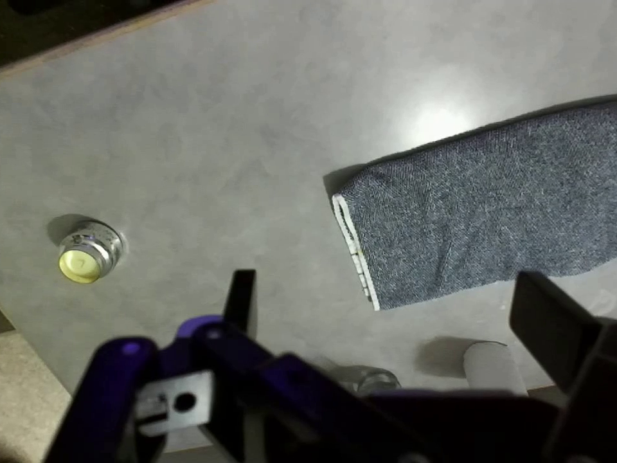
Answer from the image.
the depth at the surface at (488, 217)?
Looks like 64.0 cm.
the depth at the surface at (110, 313)?
Looks like 77.7 cm.
the depth at the surface at (319, 145)?
Looks like 61.3 cm.
the depth at the surface at (315, 413)?
Looks like 8.2 cm.
the depth at the surface at (198, 338)?
Looks like 11.2 cm.
the depth at the surface at (480, 325)?
Looks like 78.3 cm.
How far is the surface at (336, 29) from me, looking through this camera?
Somewhere near 54.0 cm.
